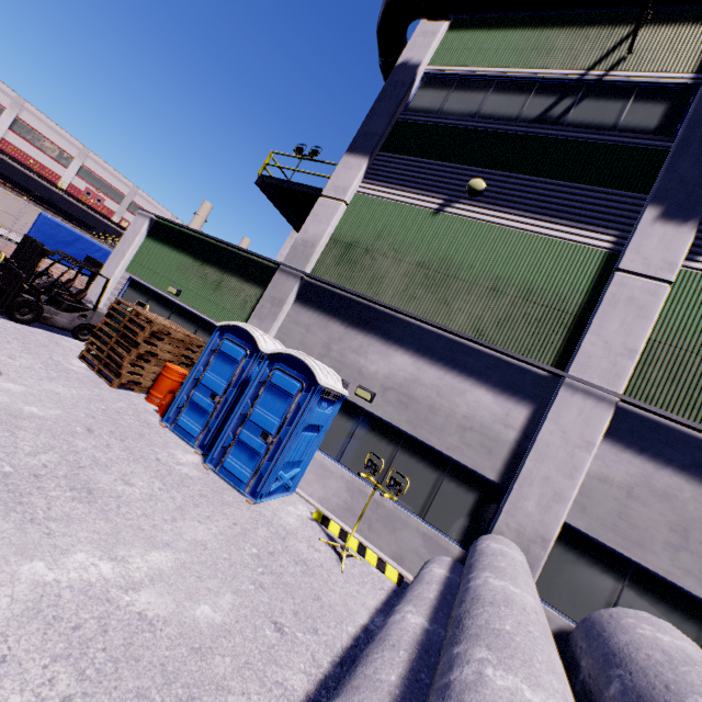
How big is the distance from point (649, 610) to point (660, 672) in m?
2.48

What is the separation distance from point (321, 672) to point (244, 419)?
4.42 metres

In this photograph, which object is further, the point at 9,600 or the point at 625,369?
the point at 625,369

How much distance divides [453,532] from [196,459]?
556 centimetres

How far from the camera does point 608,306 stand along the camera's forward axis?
280 inches

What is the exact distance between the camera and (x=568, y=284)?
7.70 meters

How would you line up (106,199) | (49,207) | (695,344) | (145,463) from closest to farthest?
(145,463) < (695,344) < (49,207) < (106,199)

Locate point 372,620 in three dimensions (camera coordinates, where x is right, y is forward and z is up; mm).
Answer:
(315, 5168, -3965)

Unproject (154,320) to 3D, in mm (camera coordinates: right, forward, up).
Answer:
(-5048, 9000, 773)

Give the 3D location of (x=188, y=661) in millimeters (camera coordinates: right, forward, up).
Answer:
(-1467, 3162, -2801)

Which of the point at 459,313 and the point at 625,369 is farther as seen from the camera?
the point at 459,313

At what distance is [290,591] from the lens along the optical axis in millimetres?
4824

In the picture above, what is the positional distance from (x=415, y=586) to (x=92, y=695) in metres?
3.90

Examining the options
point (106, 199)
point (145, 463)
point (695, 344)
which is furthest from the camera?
point (106, 199)

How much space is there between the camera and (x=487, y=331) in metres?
8.04

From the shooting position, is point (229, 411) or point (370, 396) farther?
point (370, 396)

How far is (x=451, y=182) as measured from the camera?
9.52 meters

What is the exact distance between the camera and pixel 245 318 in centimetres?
1082

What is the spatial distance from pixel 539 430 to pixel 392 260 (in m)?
5.43

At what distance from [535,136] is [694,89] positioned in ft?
10.8

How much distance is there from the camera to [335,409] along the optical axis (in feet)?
26.8

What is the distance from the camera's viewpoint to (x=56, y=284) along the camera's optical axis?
1049 centimetres

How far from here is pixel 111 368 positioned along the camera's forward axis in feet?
31.2
